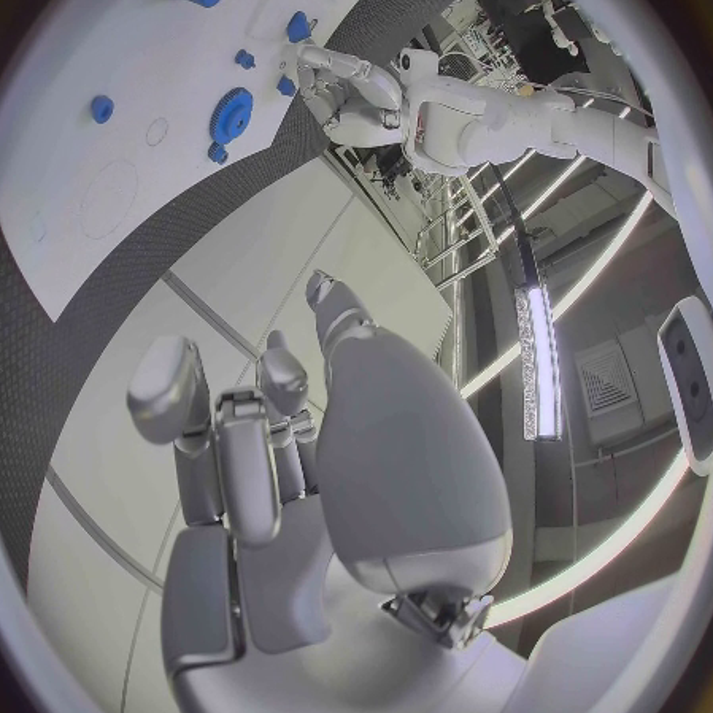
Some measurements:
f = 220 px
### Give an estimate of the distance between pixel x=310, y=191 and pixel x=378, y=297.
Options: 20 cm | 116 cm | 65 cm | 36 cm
65 cm

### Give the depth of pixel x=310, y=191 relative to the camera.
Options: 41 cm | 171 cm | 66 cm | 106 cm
106 cm

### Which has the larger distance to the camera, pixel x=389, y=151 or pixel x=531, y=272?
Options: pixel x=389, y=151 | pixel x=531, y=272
pixel x=389, y=151

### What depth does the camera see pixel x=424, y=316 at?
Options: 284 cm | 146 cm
146 cm

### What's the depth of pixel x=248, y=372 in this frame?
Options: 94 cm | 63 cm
94 cm

